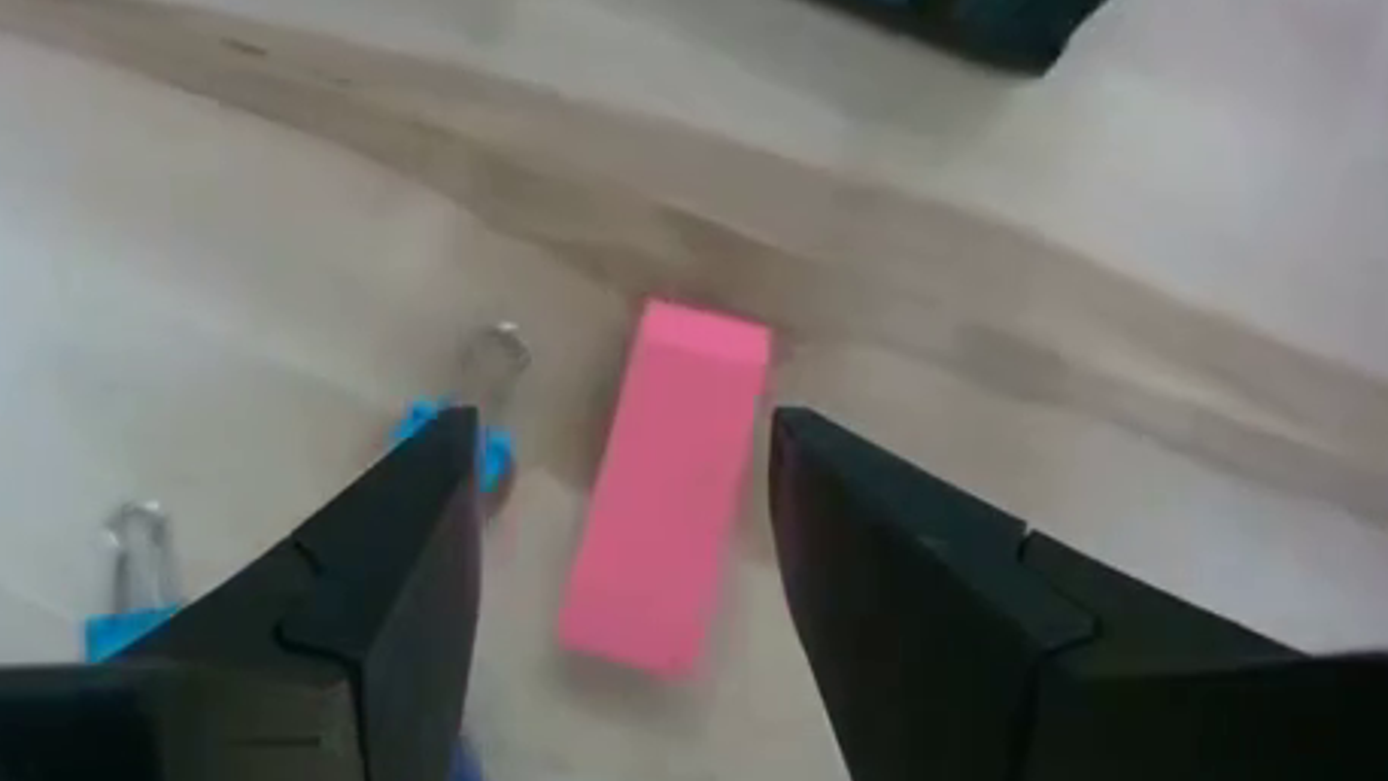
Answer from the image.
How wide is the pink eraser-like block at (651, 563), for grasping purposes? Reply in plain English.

Probably around 1.9 cm.

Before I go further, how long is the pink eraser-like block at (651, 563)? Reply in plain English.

4.9 cm or so.

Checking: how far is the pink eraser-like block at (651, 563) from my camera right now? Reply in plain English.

13.5 cm.

